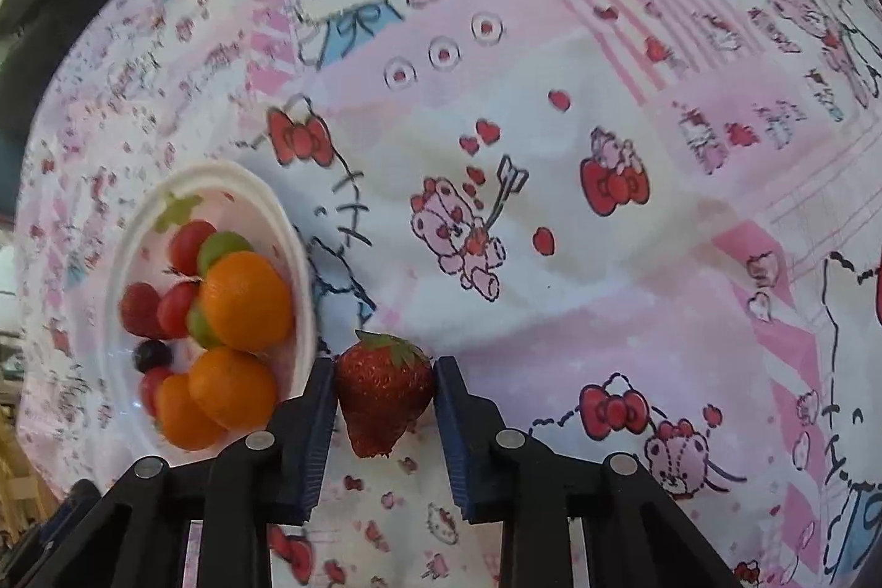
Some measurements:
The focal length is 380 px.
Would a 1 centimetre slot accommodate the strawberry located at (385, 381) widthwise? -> no
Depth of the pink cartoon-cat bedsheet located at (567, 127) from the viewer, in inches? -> 4.6 inches
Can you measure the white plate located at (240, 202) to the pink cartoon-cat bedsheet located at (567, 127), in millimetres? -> 161 millimetres
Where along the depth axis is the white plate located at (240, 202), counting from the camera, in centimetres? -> 19.2 centimetres
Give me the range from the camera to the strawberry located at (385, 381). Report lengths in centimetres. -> 10.4 centimetres
